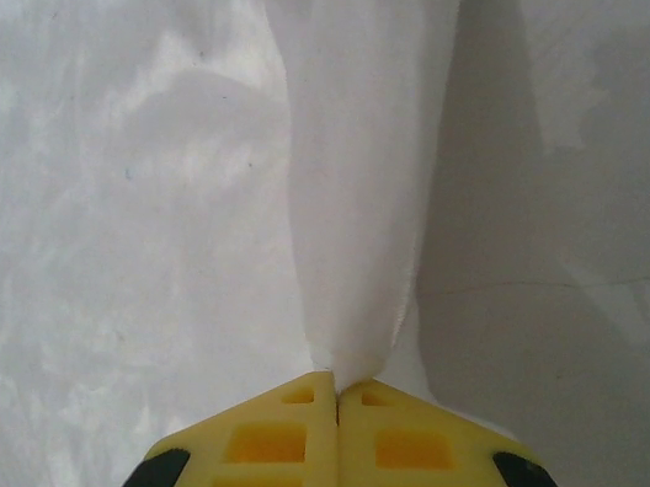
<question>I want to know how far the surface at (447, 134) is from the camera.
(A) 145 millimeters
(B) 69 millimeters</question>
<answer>(A) 145 millimeters</answer>
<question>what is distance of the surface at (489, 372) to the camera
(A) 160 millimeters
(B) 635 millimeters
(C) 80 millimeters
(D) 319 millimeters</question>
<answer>(A) 160 millimeters</answer>
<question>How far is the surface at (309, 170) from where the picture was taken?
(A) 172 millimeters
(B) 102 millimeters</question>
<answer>(A) 172 millimeters</answer>
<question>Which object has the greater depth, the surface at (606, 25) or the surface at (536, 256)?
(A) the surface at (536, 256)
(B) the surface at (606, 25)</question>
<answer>(A) the surface at (536, 256)</answer>
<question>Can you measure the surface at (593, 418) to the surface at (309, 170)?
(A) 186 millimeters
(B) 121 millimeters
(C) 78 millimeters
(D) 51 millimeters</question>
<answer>(B) 121 millimeters</answer>
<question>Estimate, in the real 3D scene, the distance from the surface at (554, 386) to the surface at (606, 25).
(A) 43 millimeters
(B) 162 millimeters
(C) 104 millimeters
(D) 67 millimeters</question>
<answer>(C) 104 millimeters</answer>
